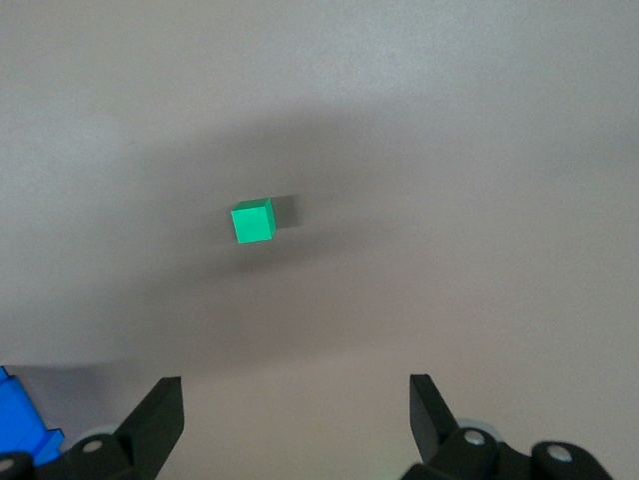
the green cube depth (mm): 389
